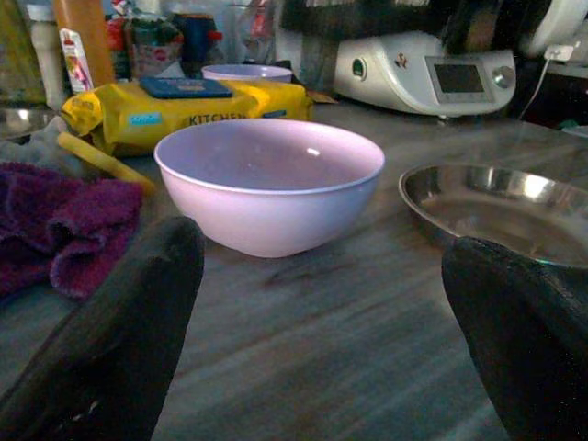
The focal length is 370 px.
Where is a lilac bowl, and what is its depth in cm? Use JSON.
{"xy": [266, 195], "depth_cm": 17.1}
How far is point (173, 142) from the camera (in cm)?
23.1
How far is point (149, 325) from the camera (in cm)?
6.6
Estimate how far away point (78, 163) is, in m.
0.267
